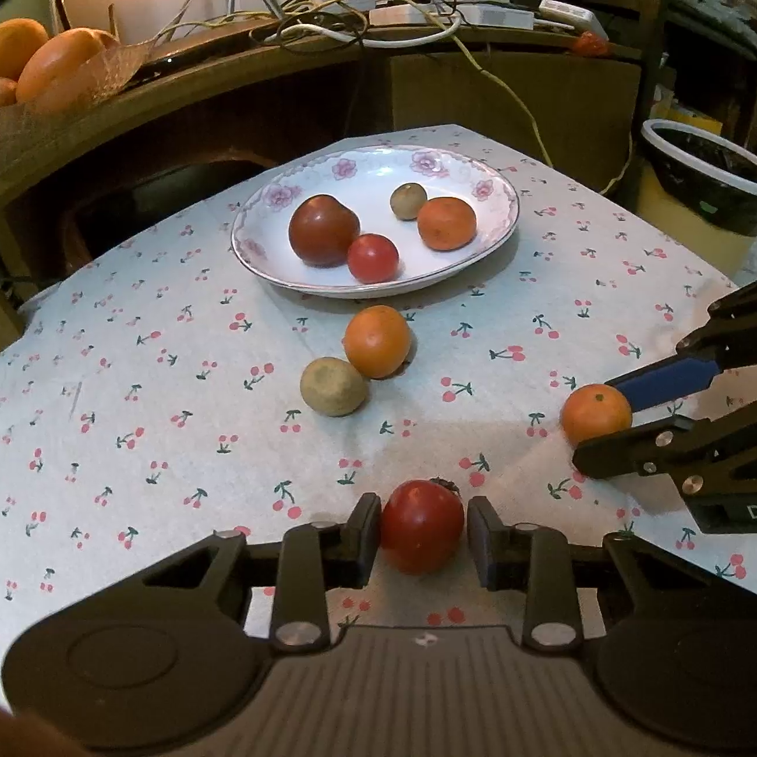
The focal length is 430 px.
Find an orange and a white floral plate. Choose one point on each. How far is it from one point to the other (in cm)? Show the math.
Orange: pixel (378, 338), depth ≈ 19.1 cm
White floral plate: pixel (361, 177), depth ≈ 30.0 cm
Offset in the image plane ≈ 14.8 cm
Depth offset = 30.0 - 19.1 = 10.9 cm
Distance = sqrt(offset in the image plane^2 + depth offset^2) = sqrt(14.8^2 + 10.9^2) = 18.4 cm
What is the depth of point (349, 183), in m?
0.298
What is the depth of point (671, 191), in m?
0.491
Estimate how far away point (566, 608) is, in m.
0.065
